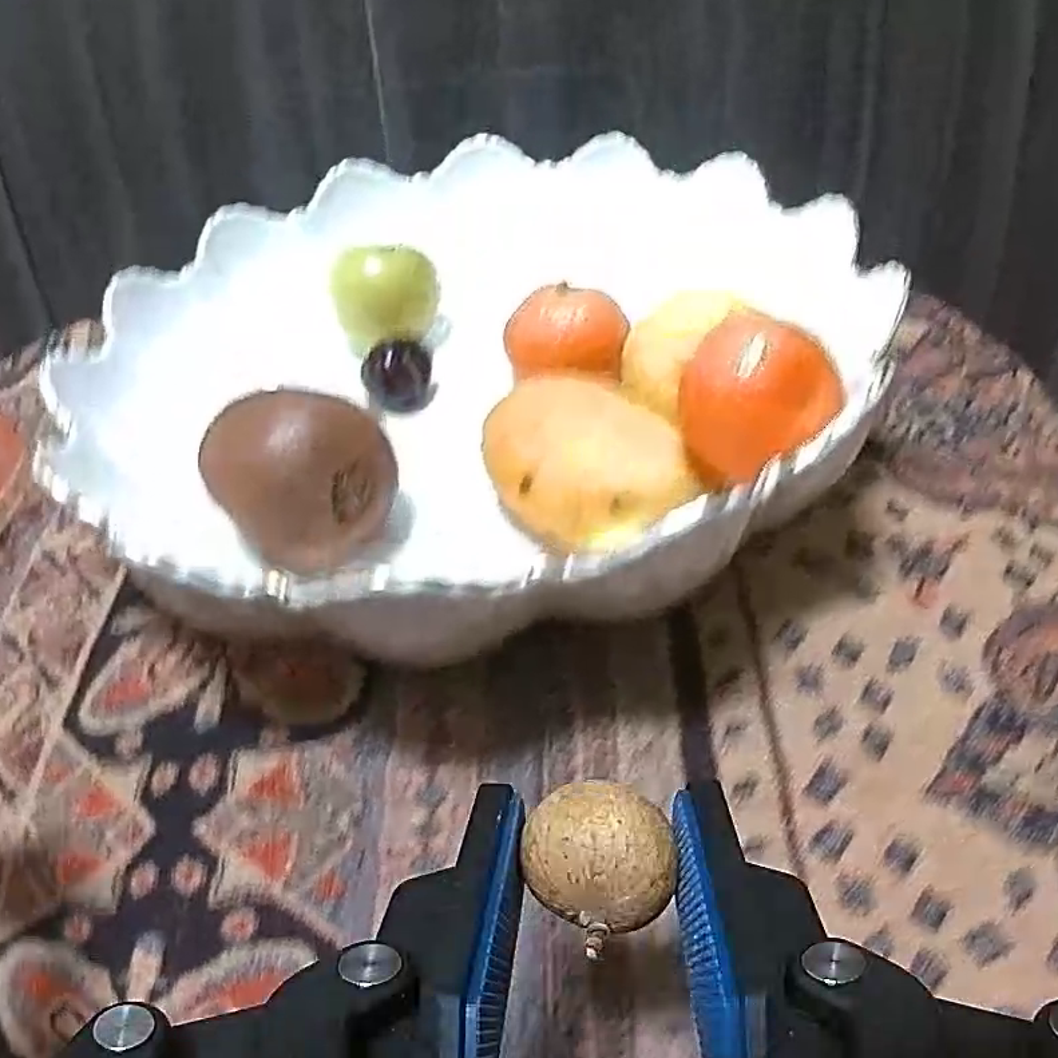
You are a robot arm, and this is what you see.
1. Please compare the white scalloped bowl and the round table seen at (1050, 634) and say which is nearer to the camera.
The round table.
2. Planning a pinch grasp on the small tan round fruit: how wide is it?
Around 2.2 cm across.
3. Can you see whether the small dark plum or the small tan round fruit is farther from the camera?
That's the small dark plum.
